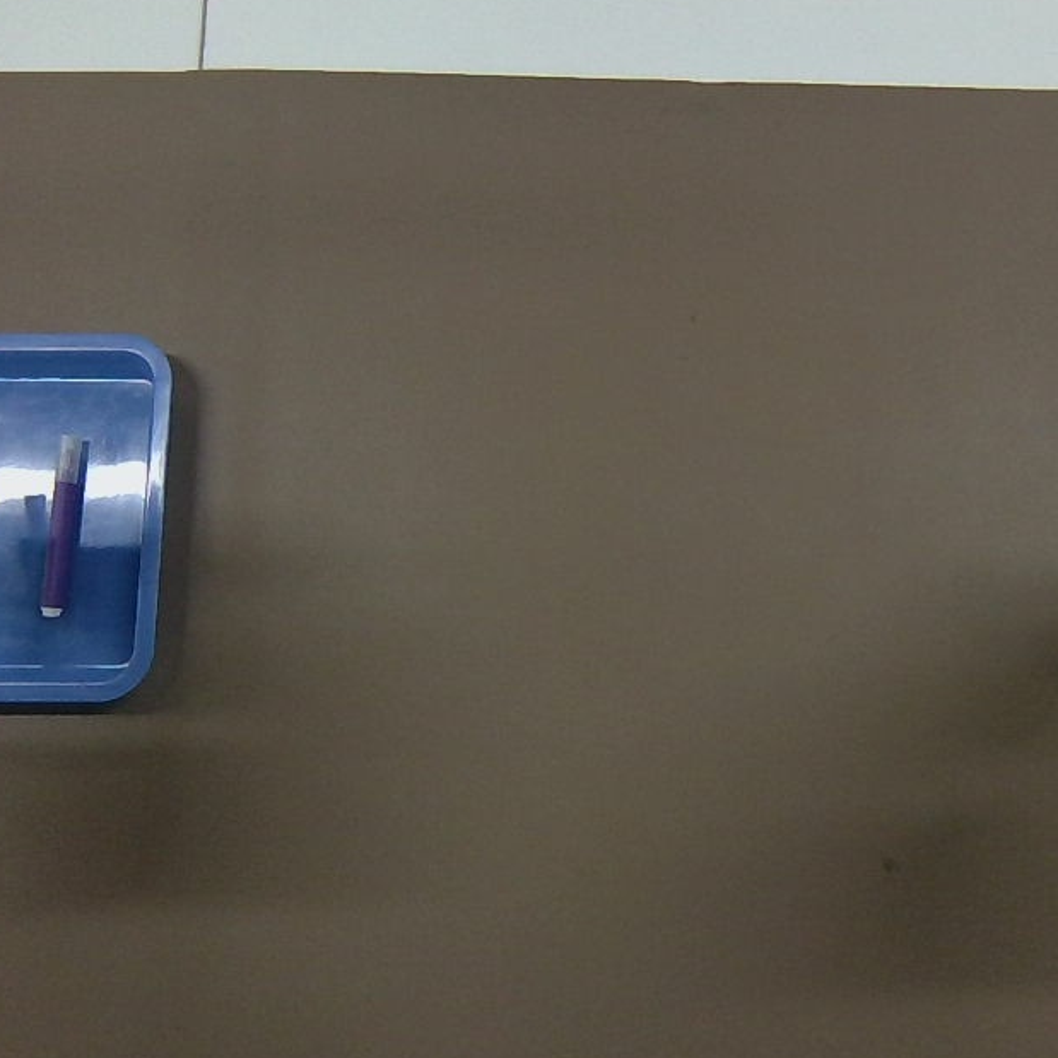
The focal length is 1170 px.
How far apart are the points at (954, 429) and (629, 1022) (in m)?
0.496
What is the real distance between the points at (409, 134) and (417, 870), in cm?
56.7
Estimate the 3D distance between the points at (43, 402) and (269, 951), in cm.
44.3
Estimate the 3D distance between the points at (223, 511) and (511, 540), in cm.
21.9
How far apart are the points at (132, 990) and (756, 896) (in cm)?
44.3
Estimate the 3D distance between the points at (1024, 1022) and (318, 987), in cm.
50.2
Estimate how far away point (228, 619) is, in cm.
86.3
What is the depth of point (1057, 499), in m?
0.890
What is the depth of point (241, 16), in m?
0.936
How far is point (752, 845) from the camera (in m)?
0.852
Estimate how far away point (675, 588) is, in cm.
87.9
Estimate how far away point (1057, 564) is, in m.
0.886
